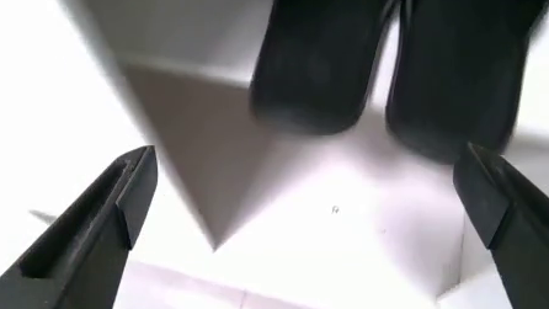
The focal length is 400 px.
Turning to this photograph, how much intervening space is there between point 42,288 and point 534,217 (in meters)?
0.102

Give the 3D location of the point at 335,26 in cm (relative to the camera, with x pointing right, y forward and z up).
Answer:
(3.1, 20.6, 6.4)

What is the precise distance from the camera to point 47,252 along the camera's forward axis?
80 mm

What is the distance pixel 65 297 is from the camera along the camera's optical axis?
7.0 centimetres

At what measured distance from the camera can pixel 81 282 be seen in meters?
0.077

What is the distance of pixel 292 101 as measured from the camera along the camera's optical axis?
0.206 m

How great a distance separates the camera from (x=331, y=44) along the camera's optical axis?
20.6cm

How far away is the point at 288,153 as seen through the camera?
41.1 cm

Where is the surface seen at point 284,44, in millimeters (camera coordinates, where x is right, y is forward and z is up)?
(5, 209, 56)

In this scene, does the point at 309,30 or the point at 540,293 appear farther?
the point at 309,30

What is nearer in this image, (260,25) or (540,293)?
(540,293)

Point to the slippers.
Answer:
(400,32)

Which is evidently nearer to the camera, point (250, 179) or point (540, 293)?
point (540, 293)

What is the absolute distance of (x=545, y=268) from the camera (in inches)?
3.19

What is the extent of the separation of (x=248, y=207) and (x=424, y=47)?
243 mm

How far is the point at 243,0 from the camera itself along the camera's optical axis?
0.907 ft

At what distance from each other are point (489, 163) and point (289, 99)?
11.4cm
